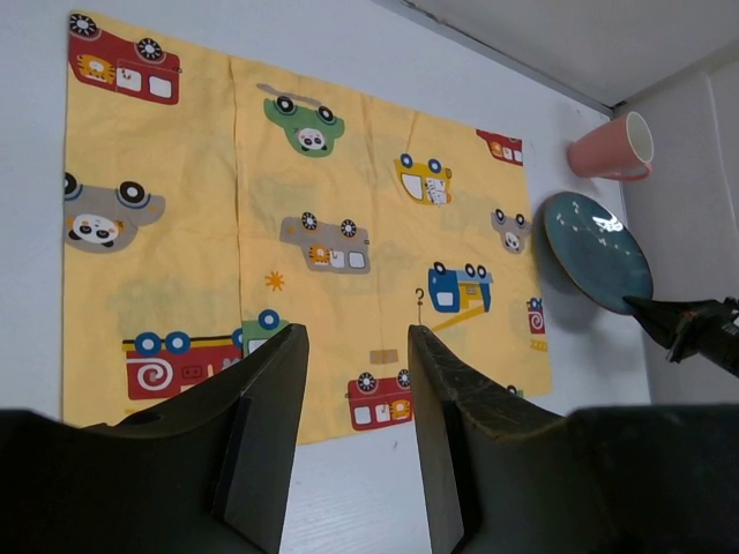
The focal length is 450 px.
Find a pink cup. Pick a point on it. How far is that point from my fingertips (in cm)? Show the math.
Where the fingertips would meet: at (354, 332), depth ≈ 14.9 cm
Pink cup: at (617, 147), depth ≈ 67.3 cm
Forward = object depth − fingertip depth = 67.3 − 14.9 = 52.4 cm
Right of the fingertips ≈ 37.3 cm
Down from the fingertips ≈ -22.1 cm
Distance = √(forward² + right² + down²) = √(52.4² + 37.3² + (-22.1)²) = 68.0 cm
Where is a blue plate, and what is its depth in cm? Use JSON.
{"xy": [596, 251], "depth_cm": 72.3}
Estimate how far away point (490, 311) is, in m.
0.576
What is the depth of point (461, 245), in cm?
56.3
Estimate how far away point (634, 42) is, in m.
0.717
